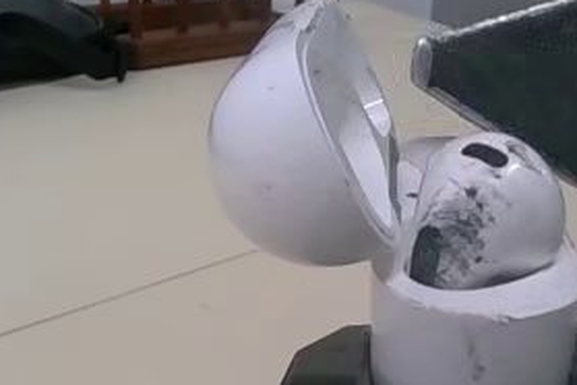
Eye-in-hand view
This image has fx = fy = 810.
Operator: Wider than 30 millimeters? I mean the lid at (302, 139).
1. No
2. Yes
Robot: 1
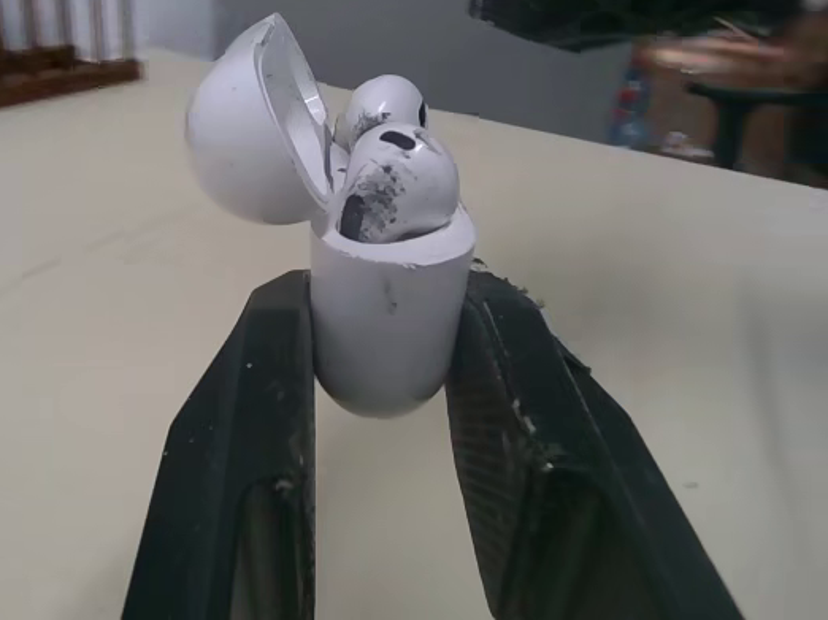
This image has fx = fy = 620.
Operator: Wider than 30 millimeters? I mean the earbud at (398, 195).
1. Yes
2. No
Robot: 2
